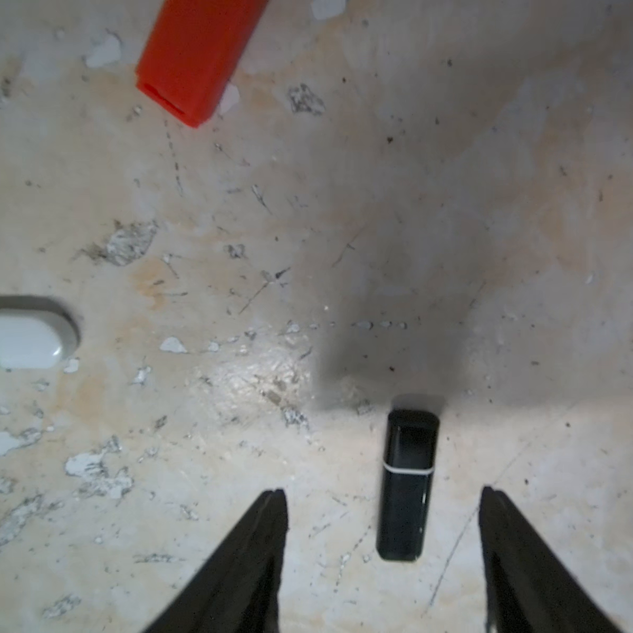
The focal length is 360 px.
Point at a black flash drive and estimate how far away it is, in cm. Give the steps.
Location: (410, 447)
Endpoints: (382, 483), (429, 488)
Span in the image = √((429 - 382)² + (488 - 483)²) = 47 px
Actual span ≈ 1.6 cm
Distance = focal length · actual span / span in the image = 360 · 1.6 / 47 = 12.3 cm
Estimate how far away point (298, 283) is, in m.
0.106
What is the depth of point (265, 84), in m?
0.091
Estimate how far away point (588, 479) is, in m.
0.128
